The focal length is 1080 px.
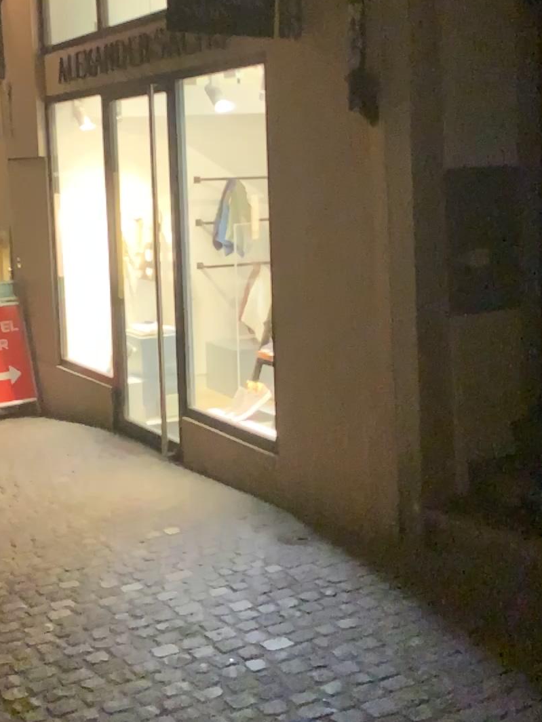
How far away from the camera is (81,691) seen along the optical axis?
3.79 metres

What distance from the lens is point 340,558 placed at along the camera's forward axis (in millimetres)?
4977

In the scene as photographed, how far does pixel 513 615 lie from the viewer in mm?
4151

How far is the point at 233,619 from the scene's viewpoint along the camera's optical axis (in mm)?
4348

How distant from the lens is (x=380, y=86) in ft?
15.5

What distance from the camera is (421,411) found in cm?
489

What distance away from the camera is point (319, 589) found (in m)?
4.61

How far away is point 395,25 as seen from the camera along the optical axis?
4.62m

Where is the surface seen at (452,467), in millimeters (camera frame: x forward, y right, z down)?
(4974, 819, 476)

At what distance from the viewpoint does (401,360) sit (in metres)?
4.91

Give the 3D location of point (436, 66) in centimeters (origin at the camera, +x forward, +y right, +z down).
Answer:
(466, 73, -129)
